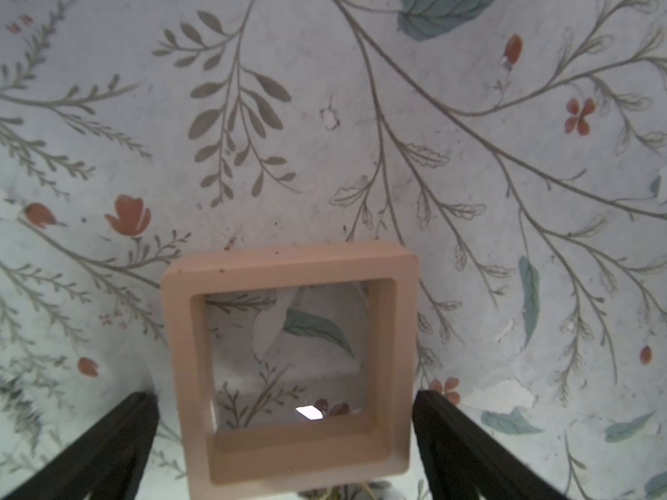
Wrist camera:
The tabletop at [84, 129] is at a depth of 0.068 meters.
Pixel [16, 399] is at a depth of 0.075 meters.
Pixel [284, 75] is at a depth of 0.079 meters.
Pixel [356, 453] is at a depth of 0.093 meters.
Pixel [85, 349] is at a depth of 0.078 meters.
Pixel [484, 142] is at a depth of 0.098 meters.
